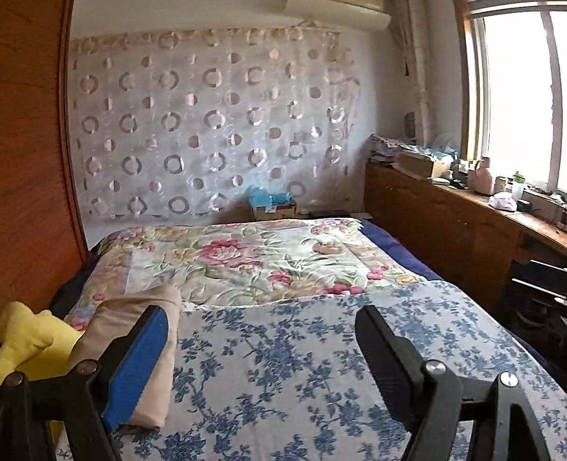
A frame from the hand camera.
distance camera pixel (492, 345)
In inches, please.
12.7
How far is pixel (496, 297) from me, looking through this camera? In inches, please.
45.8
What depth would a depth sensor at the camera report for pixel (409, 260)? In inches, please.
46.6
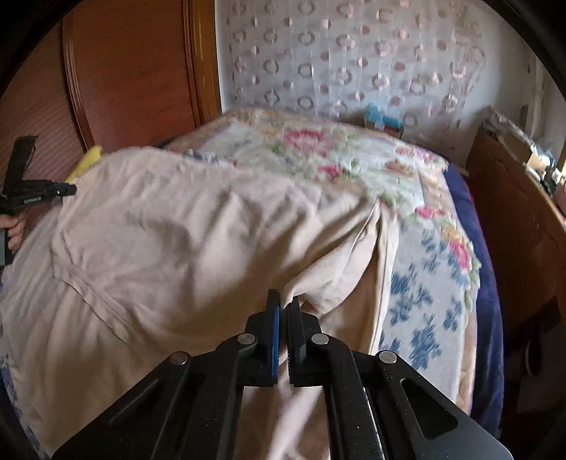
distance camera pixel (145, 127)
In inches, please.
30.1
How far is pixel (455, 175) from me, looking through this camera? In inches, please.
37.5
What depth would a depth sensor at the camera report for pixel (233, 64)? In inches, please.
59.6
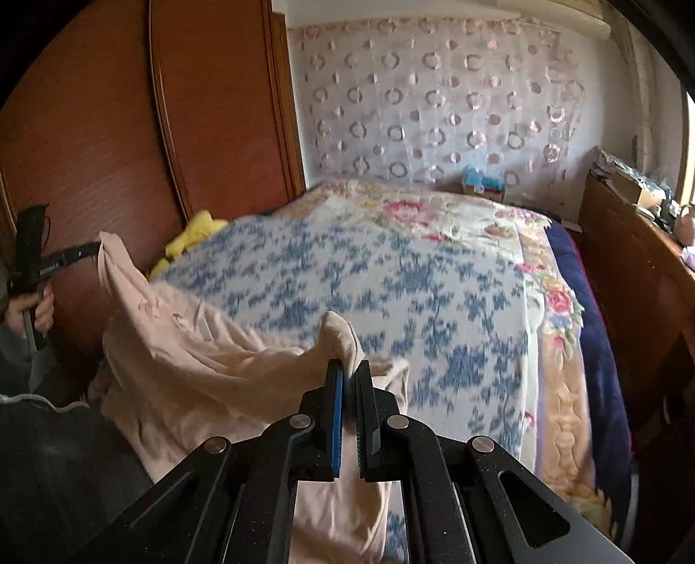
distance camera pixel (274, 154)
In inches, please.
51.1
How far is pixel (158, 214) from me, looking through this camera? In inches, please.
32.1
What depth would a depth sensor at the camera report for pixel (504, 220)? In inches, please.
43.3
